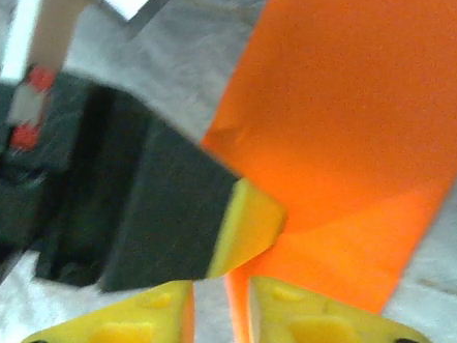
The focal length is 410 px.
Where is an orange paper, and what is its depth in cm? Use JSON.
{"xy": [379, 61], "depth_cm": 14.7}
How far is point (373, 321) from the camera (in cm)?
6.9
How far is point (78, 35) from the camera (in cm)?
25.0
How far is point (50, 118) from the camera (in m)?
0.097
